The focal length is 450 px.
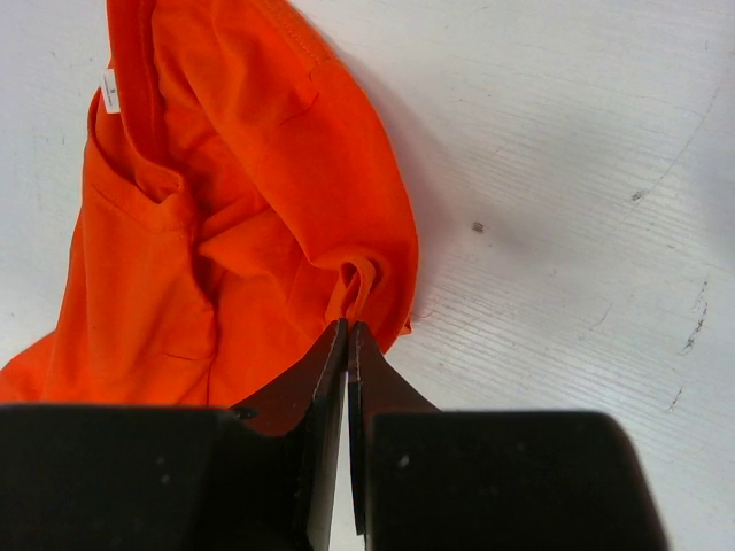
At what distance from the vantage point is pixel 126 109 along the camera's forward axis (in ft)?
0.888

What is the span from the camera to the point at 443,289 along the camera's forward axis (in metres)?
0.250

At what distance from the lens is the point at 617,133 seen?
0.202 metres

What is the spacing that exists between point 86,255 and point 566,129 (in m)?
0.310

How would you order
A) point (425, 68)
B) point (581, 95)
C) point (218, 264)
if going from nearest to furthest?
point (581, 95), point (425, 68), point (218, 264)

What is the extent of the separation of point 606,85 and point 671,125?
3.3 centimetres

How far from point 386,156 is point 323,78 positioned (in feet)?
0.178

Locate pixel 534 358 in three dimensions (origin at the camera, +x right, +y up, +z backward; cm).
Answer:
(8.9, -4.1, -24.0)

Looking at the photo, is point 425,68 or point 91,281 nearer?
point 425,68

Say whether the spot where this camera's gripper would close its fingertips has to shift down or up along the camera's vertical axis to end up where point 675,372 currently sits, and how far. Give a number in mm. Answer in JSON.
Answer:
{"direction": "down", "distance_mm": 27}

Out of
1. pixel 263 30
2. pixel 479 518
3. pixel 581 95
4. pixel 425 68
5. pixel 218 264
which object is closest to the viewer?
pixel 479 518

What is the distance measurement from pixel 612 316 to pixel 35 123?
418 millimetres

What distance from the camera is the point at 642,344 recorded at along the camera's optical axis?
0.218 m

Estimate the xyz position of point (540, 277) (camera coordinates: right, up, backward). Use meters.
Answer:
(0.088, 0.003, -0.229)

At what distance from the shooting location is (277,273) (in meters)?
0.269

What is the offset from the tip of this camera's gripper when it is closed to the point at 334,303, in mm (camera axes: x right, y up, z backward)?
(-11, 5, -92)

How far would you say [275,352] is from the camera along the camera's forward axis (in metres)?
0.295

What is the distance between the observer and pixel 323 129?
246mm

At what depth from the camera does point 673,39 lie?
187 millimetres

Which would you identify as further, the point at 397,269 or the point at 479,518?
the point at 397,269

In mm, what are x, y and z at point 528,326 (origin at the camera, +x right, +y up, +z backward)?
(85, -23, -237)

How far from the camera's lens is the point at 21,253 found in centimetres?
38.3

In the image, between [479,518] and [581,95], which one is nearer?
[479,518]

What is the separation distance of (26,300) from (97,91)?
0.219 metres

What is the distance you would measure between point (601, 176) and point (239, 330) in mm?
232

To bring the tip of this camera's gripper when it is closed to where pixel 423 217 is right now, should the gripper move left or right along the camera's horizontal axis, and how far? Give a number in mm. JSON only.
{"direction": "right", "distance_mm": 36}

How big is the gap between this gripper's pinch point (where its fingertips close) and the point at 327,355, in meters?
0.039
